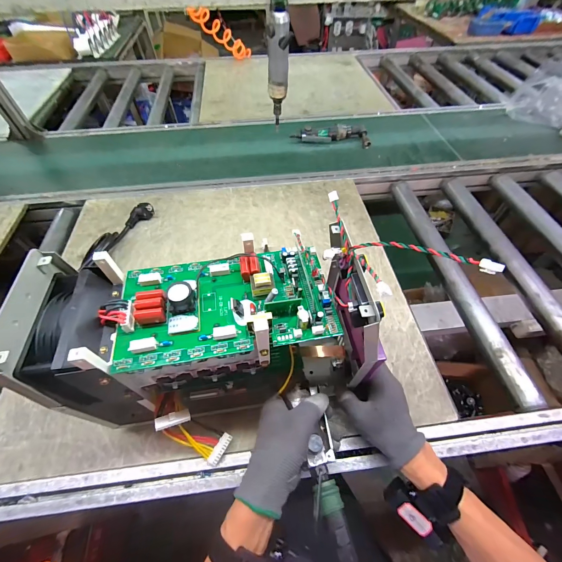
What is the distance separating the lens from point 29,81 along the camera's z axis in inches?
46.89

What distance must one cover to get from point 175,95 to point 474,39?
6.468 feet

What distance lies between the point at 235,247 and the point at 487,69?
5.376 feet

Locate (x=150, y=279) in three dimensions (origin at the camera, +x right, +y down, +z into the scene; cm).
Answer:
(-15.2, -0.1, 32.5)

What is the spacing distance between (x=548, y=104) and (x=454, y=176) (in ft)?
1.710

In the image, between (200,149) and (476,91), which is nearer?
(200,149)

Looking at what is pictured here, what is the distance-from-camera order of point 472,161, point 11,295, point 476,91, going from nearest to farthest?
point 11,295
point 472,161
point 476,91

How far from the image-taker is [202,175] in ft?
2.618

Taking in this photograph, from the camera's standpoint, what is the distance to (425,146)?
871 mm

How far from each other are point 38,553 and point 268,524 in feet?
2.246

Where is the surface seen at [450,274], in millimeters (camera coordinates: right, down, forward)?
(364, -14, 601)

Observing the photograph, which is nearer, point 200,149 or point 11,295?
point 11,295

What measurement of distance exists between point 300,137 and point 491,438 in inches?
33.84

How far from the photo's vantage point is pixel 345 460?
1.287 feet

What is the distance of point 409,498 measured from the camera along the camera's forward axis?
1.174 feet

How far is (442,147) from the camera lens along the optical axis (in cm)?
87.2

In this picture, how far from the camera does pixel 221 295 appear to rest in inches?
12.53

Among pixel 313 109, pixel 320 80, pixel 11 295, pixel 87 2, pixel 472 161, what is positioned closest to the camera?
pixel 11 295

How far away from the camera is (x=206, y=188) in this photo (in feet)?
2.470

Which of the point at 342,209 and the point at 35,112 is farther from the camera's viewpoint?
the point at 35,112

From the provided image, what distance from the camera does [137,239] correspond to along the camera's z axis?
644mm

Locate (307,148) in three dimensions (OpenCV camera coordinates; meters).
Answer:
(0.083, -0.415, 0.874)

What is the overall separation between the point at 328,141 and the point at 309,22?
73.14 inches
